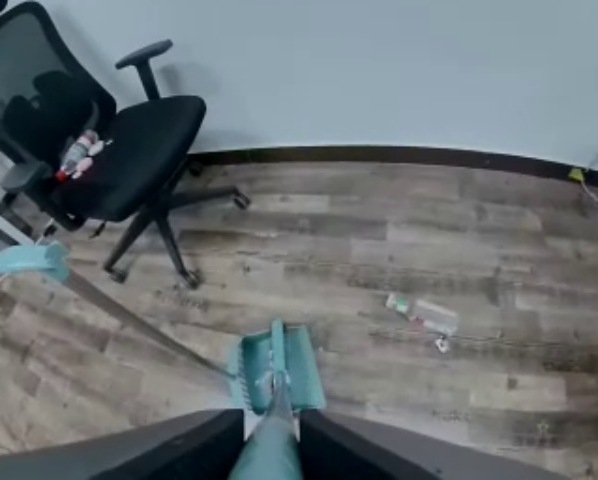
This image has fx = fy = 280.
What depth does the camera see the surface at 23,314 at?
108.3 centimetres
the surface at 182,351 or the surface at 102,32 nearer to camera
The surface at 182,351
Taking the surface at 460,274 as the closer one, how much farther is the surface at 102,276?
27.3 centimetres
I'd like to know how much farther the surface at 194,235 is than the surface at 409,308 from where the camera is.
32.0 centimetres
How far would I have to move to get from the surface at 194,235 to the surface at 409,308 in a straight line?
86.3 centimetres
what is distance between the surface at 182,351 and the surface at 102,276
94.4 centimetres
